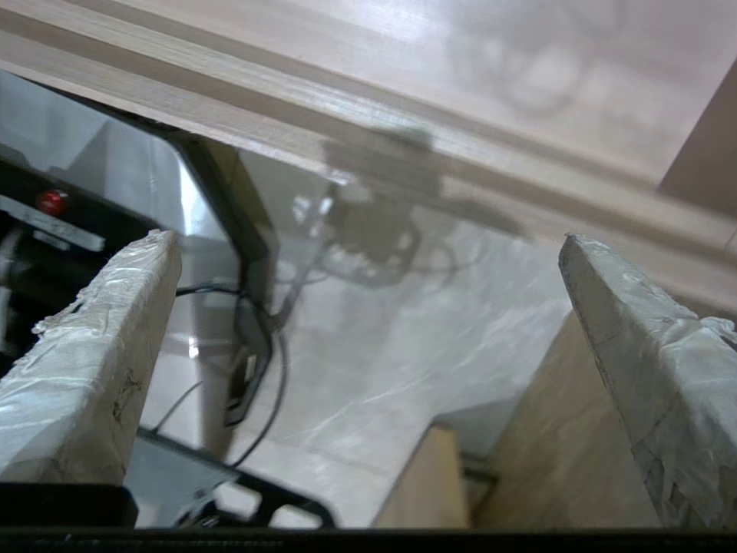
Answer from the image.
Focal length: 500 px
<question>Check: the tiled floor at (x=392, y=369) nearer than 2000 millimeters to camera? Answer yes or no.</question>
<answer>Yes</answer>
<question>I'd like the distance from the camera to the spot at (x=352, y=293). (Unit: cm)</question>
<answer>82.6 centimeters or so.</answer>
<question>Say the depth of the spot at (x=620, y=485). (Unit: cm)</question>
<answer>Somewhere near 58.5 centimeters.</answer>
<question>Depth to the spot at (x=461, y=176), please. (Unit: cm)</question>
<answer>The depth is 32.2 centimeters.</answer>
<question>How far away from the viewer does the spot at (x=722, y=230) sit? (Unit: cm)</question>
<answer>Maybe 37.9 centimeters.</answer>
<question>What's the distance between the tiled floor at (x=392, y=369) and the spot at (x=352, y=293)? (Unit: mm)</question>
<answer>My estimate is 165 millimeters.</answer>
